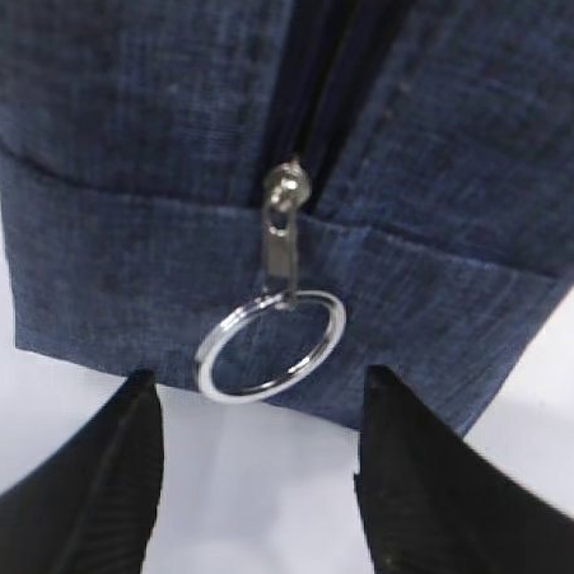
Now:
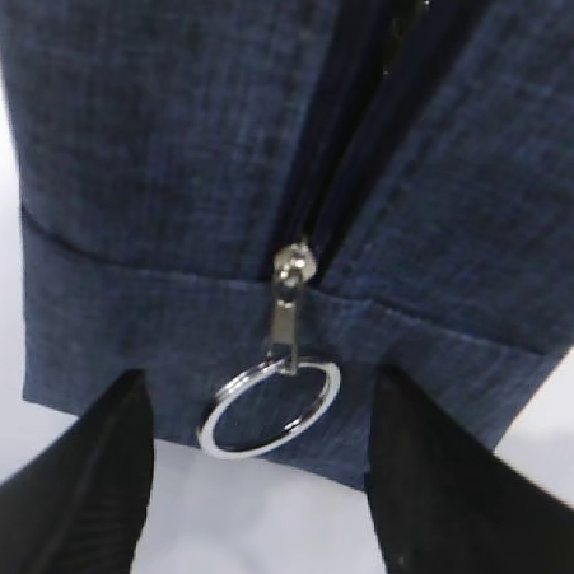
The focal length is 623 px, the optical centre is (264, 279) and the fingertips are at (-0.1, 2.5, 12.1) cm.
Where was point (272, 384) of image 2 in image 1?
[270, 321]
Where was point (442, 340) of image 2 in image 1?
[448, 267]
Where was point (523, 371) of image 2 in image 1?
[535, 296]
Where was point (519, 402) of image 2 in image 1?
[530, 332]
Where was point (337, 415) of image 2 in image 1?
[339, 355]
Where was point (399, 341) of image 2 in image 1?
[402, 271]
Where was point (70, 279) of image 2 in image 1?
[46, 206]
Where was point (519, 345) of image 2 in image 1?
[530, 268]
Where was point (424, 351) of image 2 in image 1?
[429, 282]
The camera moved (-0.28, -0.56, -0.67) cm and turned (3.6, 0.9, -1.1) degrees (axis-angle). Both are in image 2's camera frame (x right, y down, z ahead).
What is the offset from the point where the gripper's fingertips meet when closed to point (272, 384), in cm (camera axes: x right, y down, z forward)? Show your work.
Same point in image 1: (270, 321)
Lens distortion: small
Without the rotation = (270, 321) rotated by (-3.6, -0.9, 1.1) degrees = (259, 361)
Shift in y = 361 - 384 = -23 px
Pixels from centre = 361 - 279 = 82 px
Depth = (focal length * move down - pixels from centre * move ahead) / shift = (623 * (-0.56) - 82 * (-0.67)) / (-23) = (-348.88 - (-54.94)) / (-23) = -293.94 / (-23) = 12.8 cm
Right of the camera = (x - centre x) * depth / focal length = (272 - 264) * 12.8 / 623 = 0.2 cm
Down from the camera = (y - centre y) * depth / focal length = (384 - 279) * 12.8 / 623 = 2.2 cm
Offset = (right, down, depth) - fingertips = (0.2, 2.2, 12.8) - (-0.1, 2.5, 12.1) = (0.3, -0.3, 0.7) cm
Would closing now pinch that exact spot? maybe
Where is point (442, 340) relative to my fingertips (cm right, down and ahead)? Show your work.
Same point in image 1: (448, 267)
Lens distortion: small
Without the rotation = (448, 267) rotated by (-3.6, -0.9, 1.1) degrees = (437, 310)
Shift in y = 310 - 340 = -30 px
Pixels from centre = 310 - 279 = 31 px
Depth = (focal length * move down - pixels from centre * move ahead) / shift = (623 * (-0.56) - 31 * (-0.67)) / (-30) = (-348.88 - (-20.77)) / (-30) = -328.11 / (-30) = 10.9 cm
Right of the camera = (x - centre x) * depth / focal length = (442 - 264) * 10.9 / 623 = 3.1 cm
Down from the camera = (y - centre y) * depth / focal length = (340 - 279) * 10.9 / 623 = 1.1 cm
Offset = (right, down, depth) - fingertips = (3.1, 1.1, 10.9) - (-0.1, 2.5, 12.1) = (3.2, -1.4, -1.2) cm
Would closing now pinch that exact spot? no
